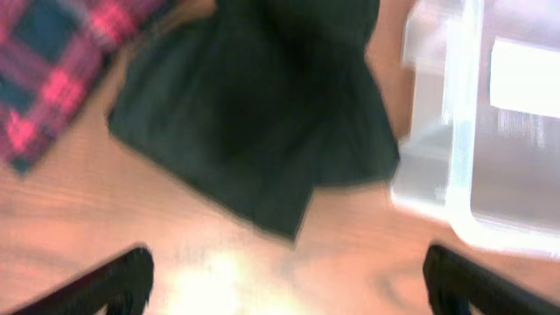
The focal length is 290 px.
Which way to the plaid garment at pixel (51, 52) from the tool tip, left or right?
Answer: left
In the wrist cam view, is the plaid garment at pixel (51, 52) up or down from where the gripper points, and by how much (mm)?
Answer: up: 47 mm
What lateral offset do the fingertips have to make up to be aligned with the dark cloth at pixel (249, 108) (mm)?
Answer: left: 30 mm
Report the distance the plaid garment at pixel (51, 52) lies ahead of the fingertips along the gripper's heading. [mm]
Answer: around 195 mm
